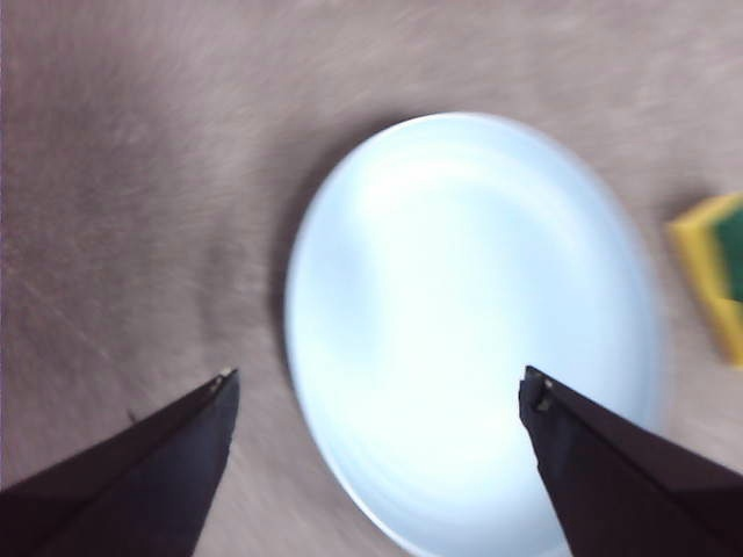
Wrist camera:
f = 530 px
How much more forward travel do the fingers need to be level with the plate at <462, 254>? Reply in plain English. I'd say 13.4 centimetres.
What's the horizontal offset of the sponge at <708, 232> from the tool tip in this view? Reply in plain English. My estimate is 20.4 centimetres to the right.
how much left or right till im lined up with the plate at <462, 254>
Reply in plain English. For the plate at <462, 254>: 4.1 centimetres to the right.
